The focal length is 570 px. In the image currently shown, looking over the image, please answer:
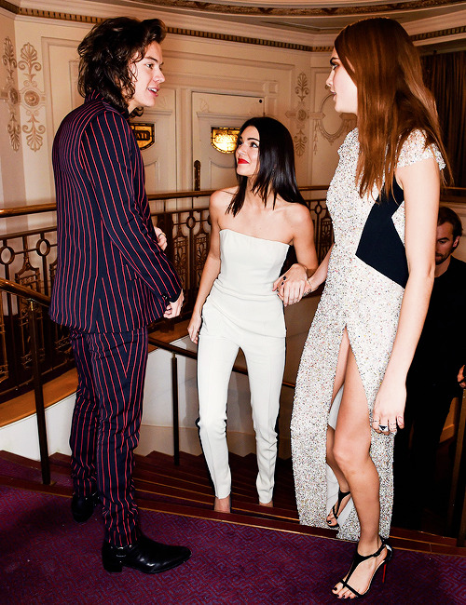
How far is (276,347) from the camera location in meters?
2.35

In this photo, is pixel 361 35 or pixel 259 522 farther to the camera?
pixel 259 522

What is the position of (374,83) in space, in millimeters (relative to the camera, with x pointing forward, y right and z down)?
(1520, 379, -589)

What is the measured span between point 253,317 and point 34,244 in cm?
396

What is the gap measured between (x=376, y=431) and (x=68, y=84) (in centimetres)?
538

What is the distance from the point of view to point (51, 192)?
595 centimetres

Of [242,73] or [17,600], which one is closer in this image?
[17,600]

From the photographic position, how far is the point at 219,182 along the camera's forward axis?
7473 millimetres

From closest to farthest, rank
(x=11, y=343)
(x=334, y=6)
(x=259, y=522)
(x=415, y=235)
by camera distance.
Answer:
(x=415, y=235) < (x=259, y=522) < (x=11, y=343) < (x=334, y=6)

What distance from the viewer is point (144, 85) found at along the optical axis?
1746mm

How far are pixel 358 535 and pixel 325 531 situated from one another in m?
0.13

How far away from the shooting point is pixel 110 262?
1721mm

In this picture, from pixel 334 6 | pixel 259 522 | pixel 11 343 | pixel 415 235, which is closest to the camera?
pixel 415 235

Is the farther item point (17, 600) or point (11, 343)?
point (11, 343)

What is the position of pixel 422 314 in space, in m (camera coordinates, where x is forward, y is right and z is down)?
(1.54, 0.51, 0.03)

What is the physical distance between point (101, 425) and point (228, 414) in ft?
13.7

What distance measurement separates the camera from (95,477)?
2146 millimetres

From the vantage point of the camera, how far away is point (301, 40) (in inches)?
300

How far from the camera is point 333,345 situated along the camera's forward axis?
1.86 metres

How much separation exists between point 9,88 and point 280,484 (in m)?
4.36

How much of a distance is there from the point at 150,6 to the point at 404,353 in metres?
5.79

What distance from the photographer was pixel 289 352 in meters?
6.94

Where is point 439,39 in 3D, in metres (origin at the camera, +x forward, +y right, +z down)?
(6.79, 2.47, -3.15)
